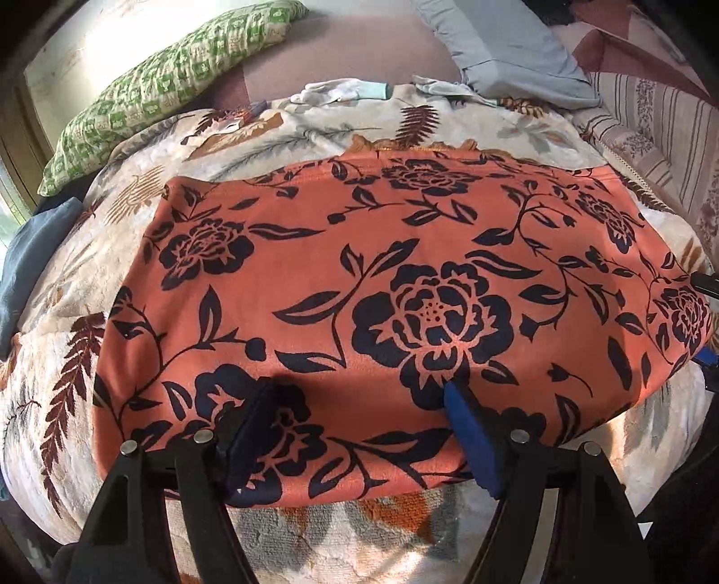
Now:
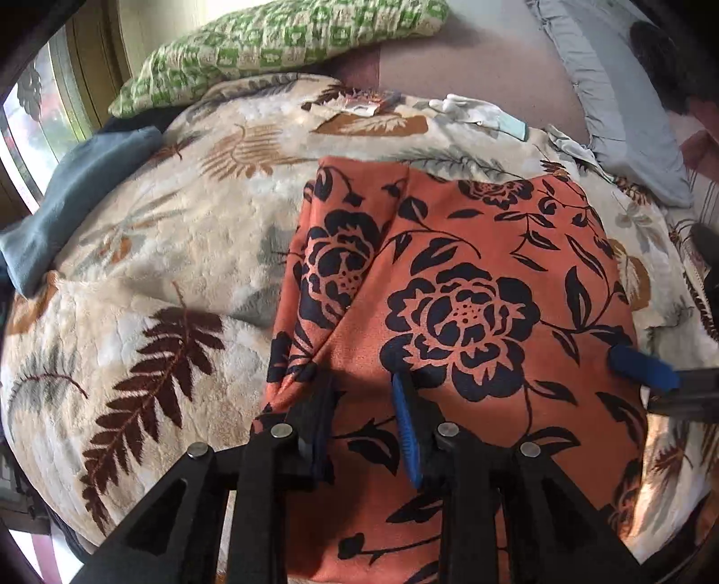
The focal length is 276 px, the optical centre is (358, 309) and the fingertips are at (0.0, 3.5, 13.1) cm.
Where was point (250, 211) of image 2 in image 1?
[133, 237]
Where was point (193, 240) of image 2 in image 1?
[98, 272]
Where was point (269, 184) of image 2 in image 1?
[147, 213]
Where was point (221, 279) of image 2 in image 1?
[112, 290]
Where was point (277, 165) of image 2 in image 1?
[155, 196]
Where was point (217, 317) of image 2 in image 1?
[102, 313]
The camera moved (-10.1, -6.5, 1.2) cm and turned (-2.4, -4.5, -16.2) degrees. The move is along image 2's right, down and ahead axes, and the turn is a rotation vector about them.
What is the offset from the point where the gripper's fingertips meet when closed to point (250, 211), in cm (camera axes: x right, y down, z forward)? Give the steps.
Same point in image 1: (133, 237)
Lens distortion: too large to triangulate
Depth ≈ 22.1 cm
Right of the camera ≈ -9.6 cm
Down from the camera ≈ -8.7 cm
From the fingertips = (right, down, depth) - fingertips = (-9.6, -8.7, 22.1) - (0.0, 3.5, 13.1) = (-9.6, -12.2, 9.0) cm
Is that point where the fingertips would close? no
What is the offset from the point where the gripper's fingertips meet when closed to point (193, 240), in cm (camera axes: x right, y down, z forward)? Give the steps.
Same point in image 1: (98, 272)
Lens distortion: too large to triangulate
Depth ≈ 20.2 cm
Right of the camera ≈ -14.3 cm
Down from the camera ≈ -5.9 cm
From the fingertips = (right, down, depth) - fingertips = (-14.3, -5.9, 20.2) - (0.0, 3.5, 13.1) = (-14.3, -9.4, 7.1) cm
Is that point where the fingertips would close? no
